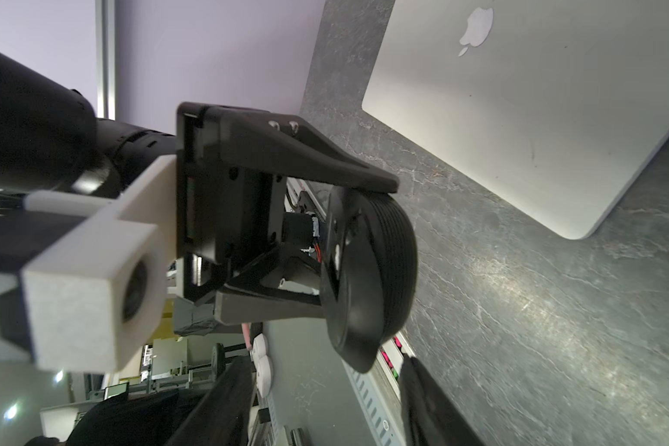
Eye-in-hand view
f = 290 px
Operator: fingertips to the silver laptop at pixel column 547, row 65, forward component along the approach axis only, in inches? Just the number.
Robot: 6.3
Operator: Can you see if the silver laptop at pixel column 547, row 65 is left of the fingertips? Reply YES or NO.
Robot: NO
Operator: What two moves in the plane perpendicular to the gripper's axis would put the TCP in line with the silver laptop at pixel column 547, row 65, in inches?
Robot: right: 6.0, then up: 3.2
